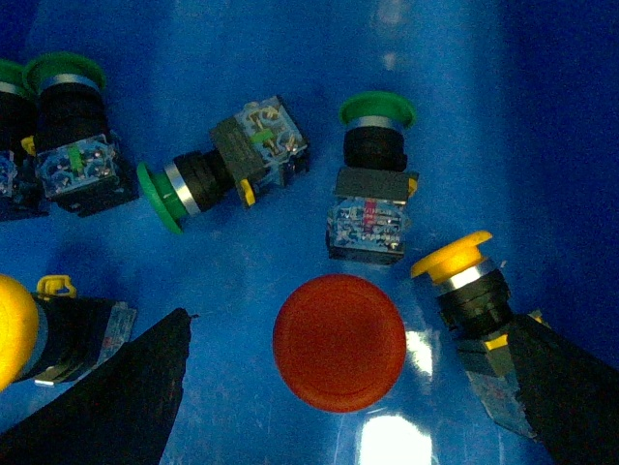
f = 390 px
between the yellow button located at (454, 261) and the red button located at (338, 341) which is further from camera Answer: The yellow button.
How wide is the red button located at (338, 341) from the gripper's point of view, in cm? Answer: 3.8 cm.
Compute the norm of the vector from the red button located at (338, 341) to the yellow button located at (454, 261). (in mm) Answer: 75 mm.
